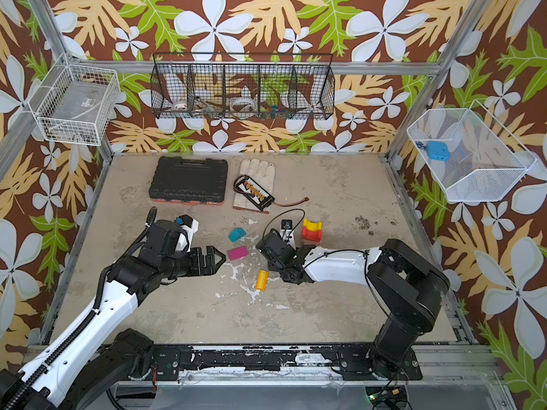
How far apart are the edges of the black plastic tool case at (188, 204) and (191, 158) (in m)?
0.20
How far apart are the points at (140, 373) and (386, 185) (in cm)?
101.7
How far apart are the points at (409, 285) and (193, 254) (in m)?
0.44
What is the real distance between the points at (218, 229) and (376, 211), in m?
0.57
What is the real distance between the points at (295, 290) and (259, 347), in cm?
19.0
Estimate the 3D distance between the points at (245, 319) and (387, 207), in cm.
64.7
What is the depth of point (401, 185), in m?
1.19
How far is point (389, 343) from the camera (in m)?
0.60
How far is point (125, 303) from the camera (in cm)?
50.7
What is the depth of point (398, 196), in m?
1.13
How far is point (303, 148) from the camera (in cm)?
125.2
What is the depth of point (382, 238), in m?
0.99
